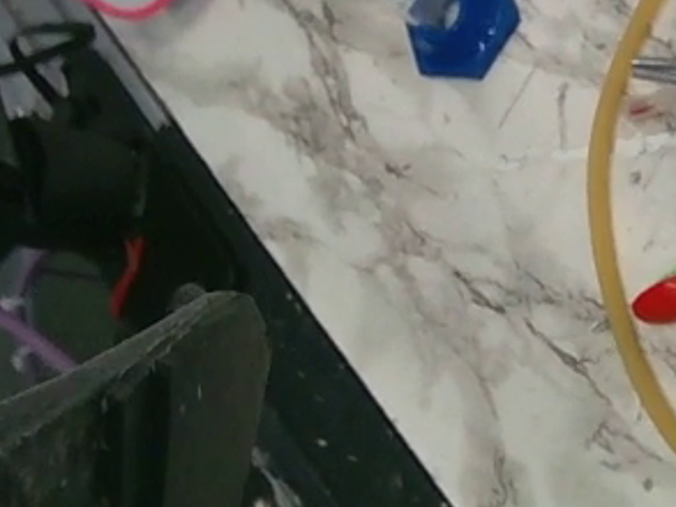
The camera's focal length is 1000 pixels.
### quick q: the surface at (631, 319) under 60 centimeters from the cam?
yes

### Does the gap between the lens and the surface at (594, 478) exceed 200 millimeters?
yes

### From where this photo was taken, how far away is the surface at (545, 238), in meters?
roughly 0.38 meters

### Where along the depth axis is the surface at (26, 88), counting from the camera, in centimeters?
roughly 62 centimeters

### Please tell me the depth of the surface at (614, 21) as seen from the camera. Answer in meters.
roughly 0.37 meters

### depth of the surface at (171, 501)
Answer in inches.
roughly 5 inches

